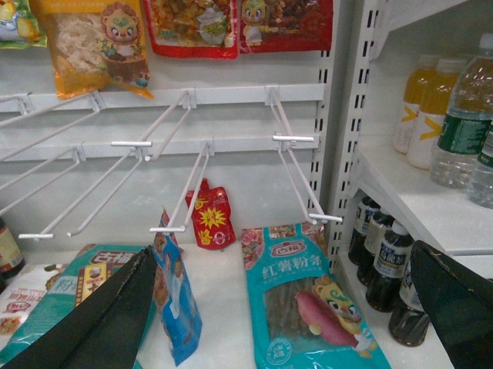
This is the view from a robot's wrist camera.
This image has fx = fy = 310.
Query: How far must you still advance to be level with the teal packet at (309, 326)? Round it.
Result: 24 centimetres.
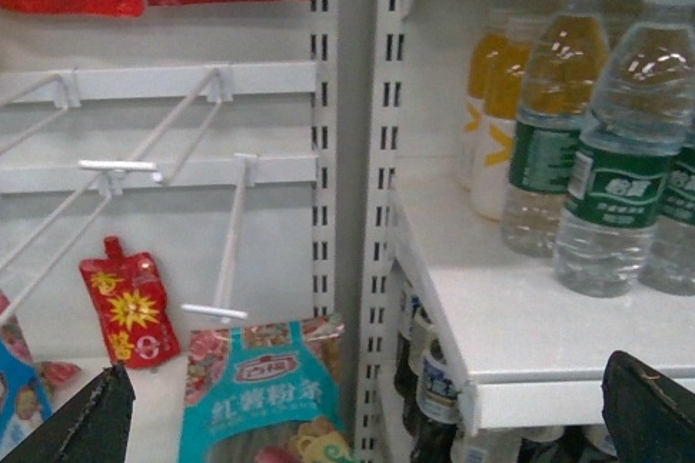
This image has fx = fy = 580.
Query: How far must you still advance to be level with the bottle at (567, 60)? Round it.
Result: 35 centimetres.
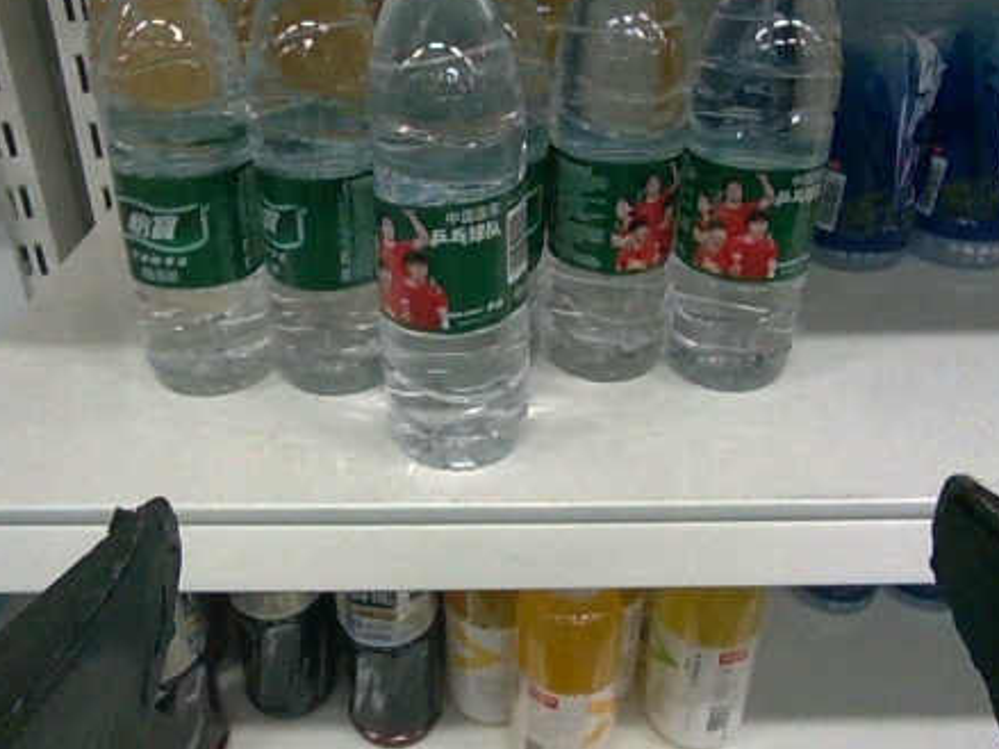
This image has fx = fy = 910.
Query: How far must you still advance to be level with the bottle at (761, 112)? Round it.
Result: 30 centimetres.
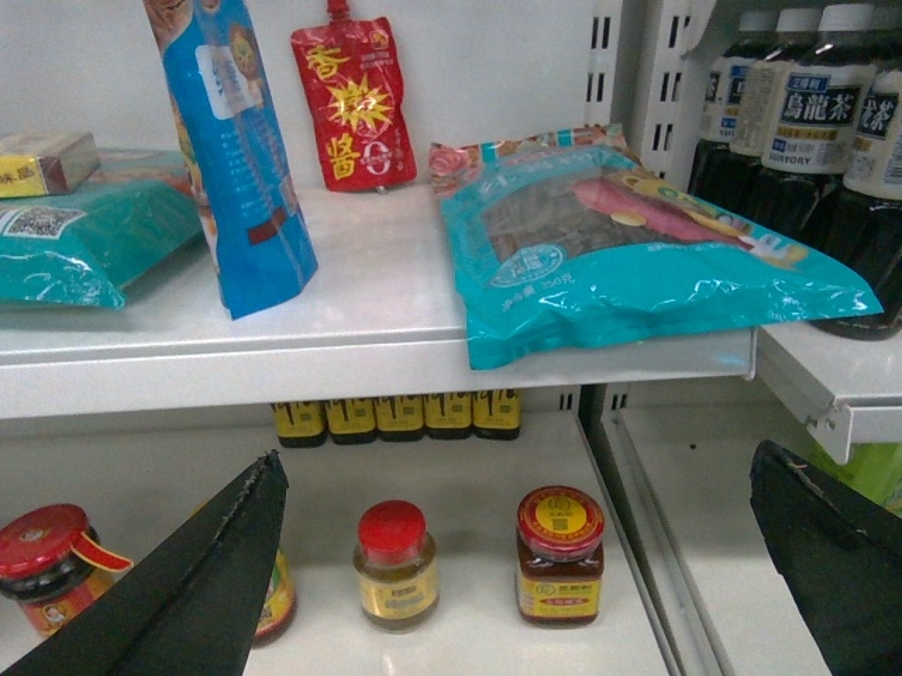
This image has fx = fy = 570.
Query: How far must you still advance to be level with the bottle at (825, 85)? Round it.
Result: 35 centimetres.
